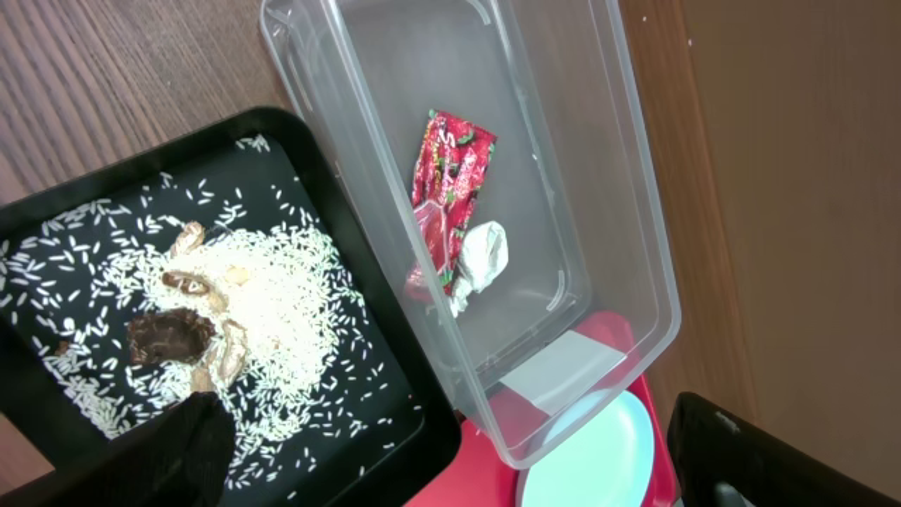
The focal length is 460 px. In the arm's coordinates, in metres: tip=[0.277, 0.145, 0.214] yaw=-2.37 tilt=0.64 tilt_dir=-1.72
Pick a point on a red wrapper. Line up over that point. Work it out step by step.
Red wrapper: pixel (449, 183)
Going straight down, the gripper lands at: (269, 279)
Gap right in the image ≈ 0.122 m
Gap up in the image ≈ 0.064 m
Image right, in the arm's axes = (cos(yaw), sin(yaw)) = (cos(-2.37), sin(-2.37)) = (-0.717, -0.697)
Image up, in the arm's axes = (-sin(yaw), cos(yaw)) = (0.697, -0.717)
Move = gap right · image right + gap up · image up = 0.122 · (-0.717, -0.697) + 0.064 · (0.697, -0.717) = (-0.043, -0.131) m
Target = tip + move = (0.277, 0.145) + (-0.043, -0.131) = (0.234, 0.014) m
Length of the move = √((-0.043)² + (-0.131)²) = 0.138 m
Already lined up (within 0.02 m)? 0.138 ≥ 0.02, so no
